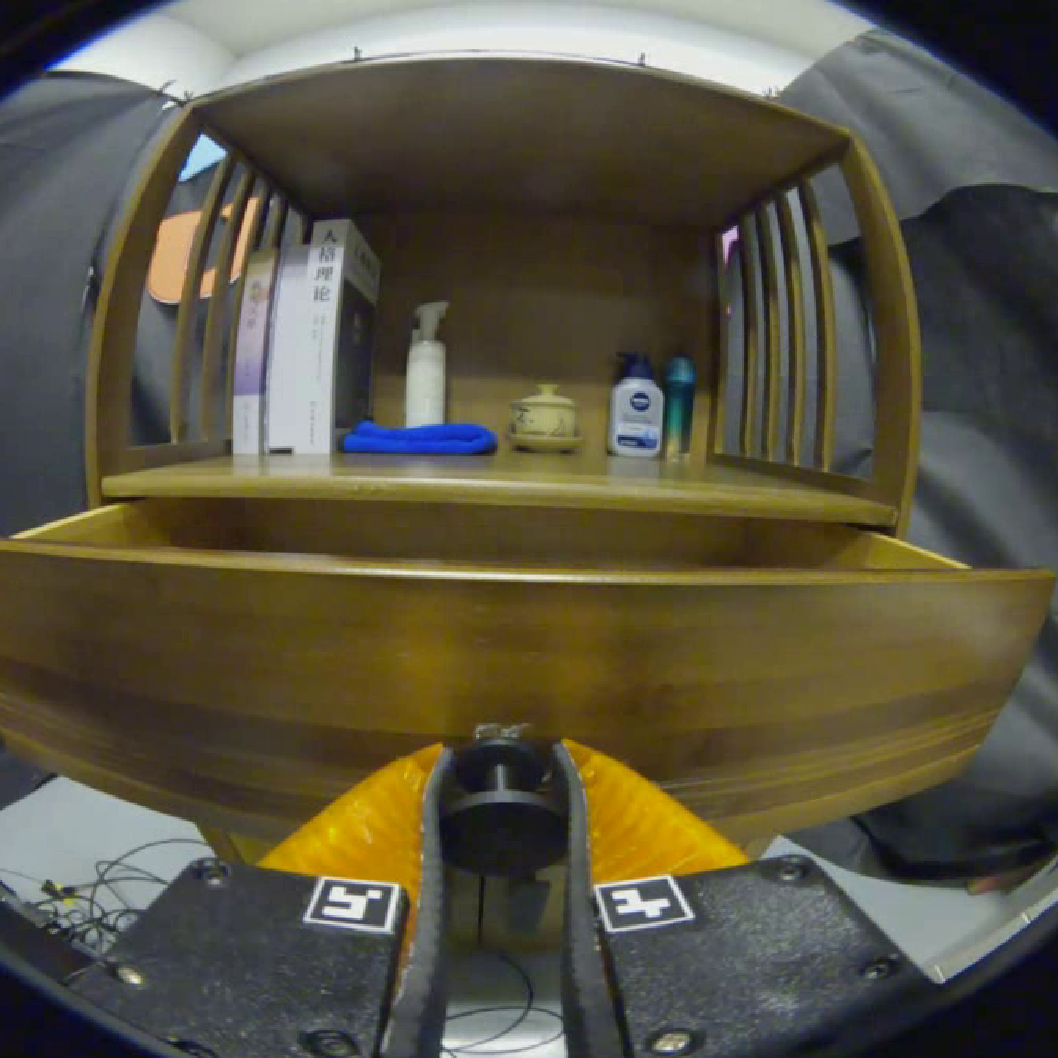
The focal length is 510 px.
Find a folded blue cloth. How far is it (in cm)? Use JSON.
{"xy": [418, 439], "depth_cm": 44.9}
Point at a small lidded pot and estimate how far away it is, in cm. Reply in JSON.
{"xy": [544, 418], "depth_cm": 51.4}
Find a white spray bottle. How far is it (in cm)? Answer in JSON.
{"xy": [426, 368], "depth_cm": 52.4}
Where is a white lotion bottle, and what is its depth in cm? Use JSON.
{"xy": [637, 414], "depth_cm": 55.7}
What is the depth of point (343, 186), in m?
0.414
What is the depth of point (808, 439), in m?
0.410
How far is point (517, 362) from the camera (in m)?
0.569
